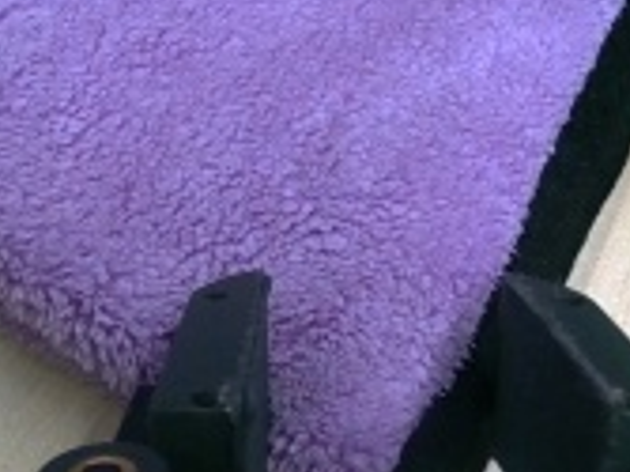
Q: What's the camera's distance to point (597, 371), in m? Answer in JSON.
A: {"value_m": 0.074}
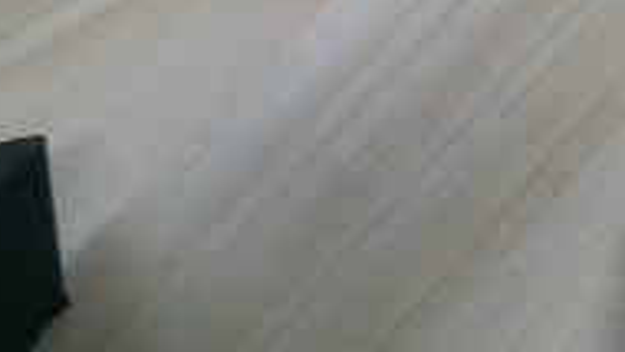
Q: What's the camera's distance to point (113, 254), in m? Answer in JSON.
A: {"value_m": 0.104}
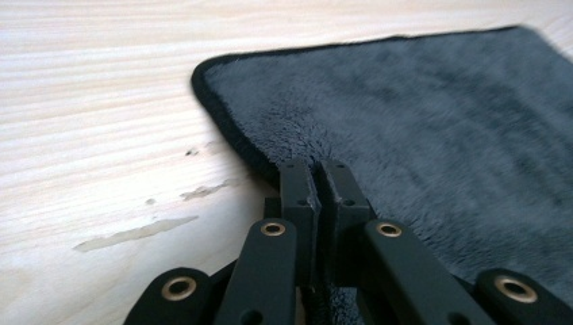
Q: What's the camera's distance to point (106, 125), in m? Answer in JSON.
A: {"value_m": 0.156}
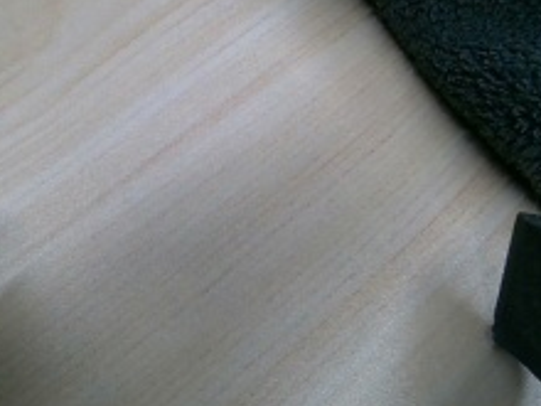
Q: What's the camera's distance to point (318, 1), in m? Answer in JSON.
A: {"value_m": 0.138}
